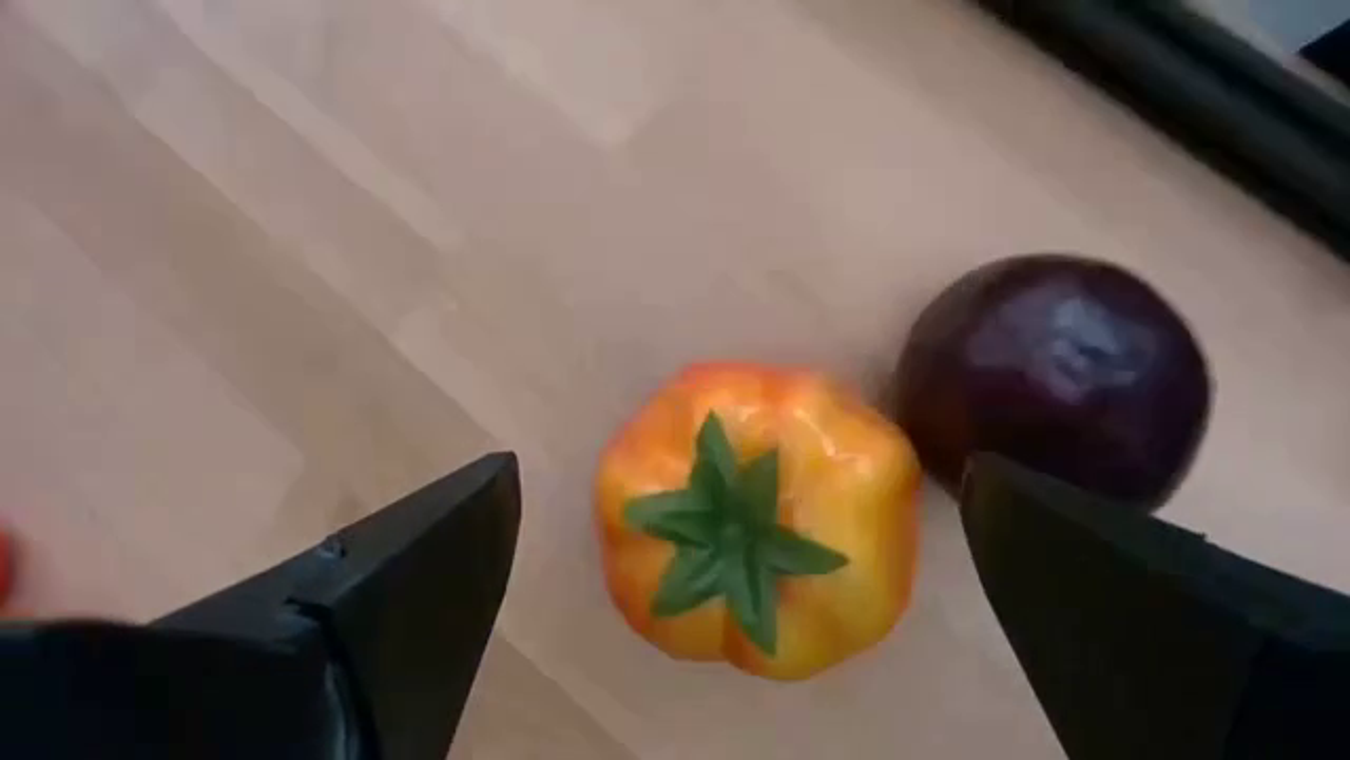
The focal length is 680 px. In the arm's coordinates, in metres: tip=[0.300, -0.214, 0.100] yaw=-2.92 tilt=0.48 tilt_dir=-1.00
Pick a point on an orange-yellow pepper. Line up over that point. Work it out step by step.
Orange-yellow pepper: at (756, 518)
Where the gripper would land: (752, 484)
Offset right in the picture ≈ 0.000 m
Offset up in the picture ≈ -0.007 m
Picture right, in the arm's axes = (cos(yaw), sin(yaw)) = (cos(-2.92), sin(-2.92)) = (-0.976, -0.220)
Picture up, in the arm's axes = (-sin(yaw), cos(yaw)) = (0.220, -0.976)
Move = offset right × picture right + offset up × picture up = 0.000 × (-0.976, -0.220) + (-0.007) × (0.220, -0.976) = (-0.002, 0.007) m
Target = tip + move = (0.300, -0.214) + (-0.002, 0.007) = (0.298, -0.207) m
Length of the move = √((-0.002)² + 0.007²) = 0.007 m
Lined up already (within 0.02 m)? 0.007 < 0.02, so yes
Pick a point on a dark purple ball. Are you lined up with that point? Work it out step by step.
Dark purple ball: at (1055, 374)
Where the gripper would land: (752, 484)
Offset right in the picture ≈ 0.065 m
Offset up in the picture ≈ 0.023 m
Picture right, in the arm's axes = (cos(yaw), sin(yaw)) = (cos(-2.92), sin(-2.92)) = (-0.976, -0.220)
Picture up, in the arm's axes = (-sin(yaw), cos(yaw)) = (0.220, -0.976)
Move = offset right × picture right + offset up × picture up = 0.065 × (-0.976, -0.220) + 0.023 × (0.220, -0.976) = (-0.058, -0.037) m
Target = tip + move = (0.300, -0.214) + (-0.058, -0.037) = (0.242, -0.251) m
Length of the move = √((-0.058)² + (-0.037)²) = 0.069 m
Lined up (within 0.02 m)? 0.069 ≥ 0.02, so no
